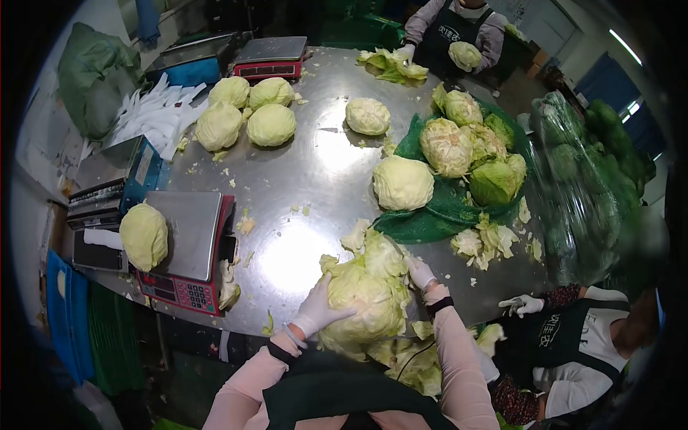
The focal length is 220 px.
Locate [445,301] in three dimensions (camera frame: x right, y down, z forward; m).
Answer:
(0.224, 0.203, 0.433)

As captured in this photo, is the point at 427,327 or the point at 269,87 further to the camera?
the point at 269,87

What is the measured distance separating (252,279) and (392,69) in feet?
3.344

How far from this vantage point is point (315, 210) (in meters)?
0.608

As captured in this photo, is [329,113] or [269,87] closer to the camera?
[269,87]

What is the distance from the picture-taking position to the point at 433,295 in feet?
1.472

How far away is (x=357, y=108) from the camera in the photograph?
66.8 centimetres

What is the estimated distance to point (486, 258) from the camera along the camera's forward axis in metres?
0.630

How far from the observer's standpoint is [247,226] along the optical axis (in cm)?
55.9

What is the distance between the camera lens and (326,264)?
53.6 centimetres

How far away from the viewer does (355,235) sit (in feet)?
1.935

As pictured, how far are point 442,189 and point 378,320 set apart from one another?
18.25 inches

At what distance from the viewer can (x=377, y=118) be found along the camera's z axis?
67.8 cm

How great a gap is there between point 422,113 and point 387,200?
49.8 centimetres

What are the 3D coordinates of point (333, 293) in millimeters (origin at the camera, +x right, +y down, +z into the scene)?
(-29, 178, 459)

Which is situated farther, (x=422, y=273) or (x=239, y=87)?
(x=239, y=87)

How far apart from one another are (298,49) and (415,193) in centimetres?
77.2

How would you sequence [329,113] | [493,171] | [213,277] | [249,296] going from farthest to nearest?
[329,113]
[493,171]
[249,296]
[213,277]

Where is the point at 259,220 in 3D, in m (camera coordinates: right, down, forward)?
(-0.239, 0.024, 0.572)

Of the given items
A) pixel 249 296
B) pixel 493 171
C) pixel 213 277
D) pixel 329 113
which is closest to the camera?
pixel 213 277

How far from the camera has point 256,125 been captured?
60.5cm

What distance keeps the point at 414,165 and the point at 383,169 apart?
9.3cm

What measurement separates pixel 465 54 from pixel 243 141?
1042 mm
